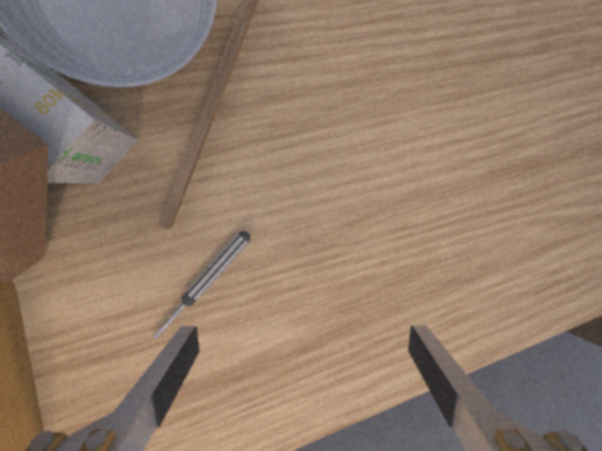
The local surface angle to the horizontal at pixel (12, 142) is 46 degrees.
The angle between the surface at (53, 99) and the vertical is 90 degrees.
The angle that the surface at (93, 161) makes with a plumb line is 0 degrees.
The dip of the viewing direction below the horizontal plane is 75 degrees.
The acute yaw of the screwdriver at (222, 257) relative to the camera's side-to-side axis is 47 degrees.
